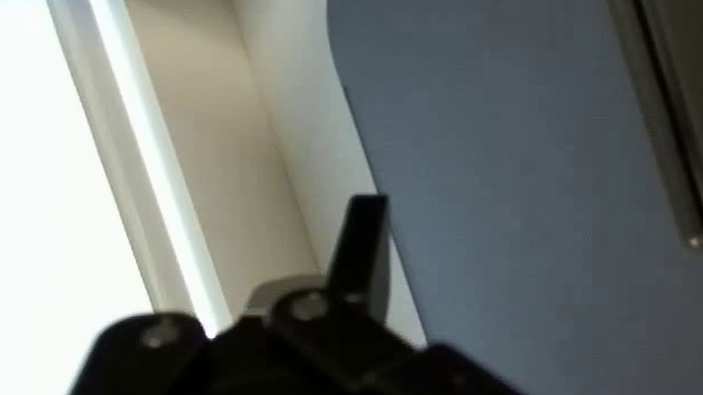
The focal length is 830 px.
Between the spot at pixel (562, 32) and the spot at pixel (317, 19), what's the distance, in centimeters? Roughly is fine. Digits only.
58

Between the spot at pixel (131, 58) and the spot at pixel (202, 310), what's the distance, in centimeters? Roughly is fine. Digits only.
27

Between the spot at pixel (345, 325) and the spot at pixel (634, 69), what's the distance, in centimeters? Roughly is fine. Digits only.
9

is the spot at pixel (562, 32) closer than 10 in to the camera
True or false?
True

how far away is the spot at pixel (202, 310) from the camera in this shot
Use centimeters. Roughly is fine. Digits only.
89

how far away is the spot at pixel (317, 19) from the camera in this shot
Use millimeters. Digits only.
736

